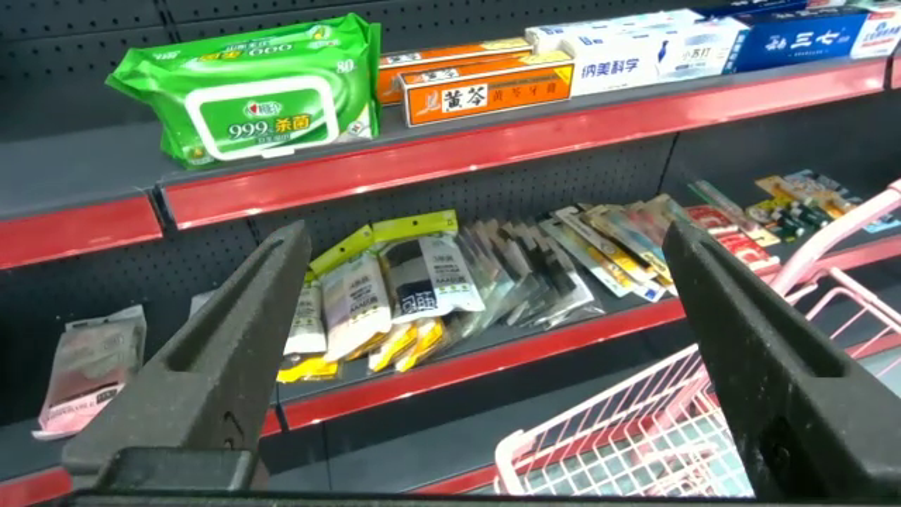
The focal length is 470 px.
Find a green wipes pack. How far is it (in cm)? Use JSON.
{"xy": [258, 93], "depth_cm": 37.5}
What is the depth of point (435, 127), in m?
0.468
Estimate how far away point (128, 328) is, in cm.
76.0
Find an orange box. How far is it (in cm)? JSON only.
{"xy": [455, 92], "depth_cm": 46.1}
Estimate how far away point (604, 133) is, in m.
0.505
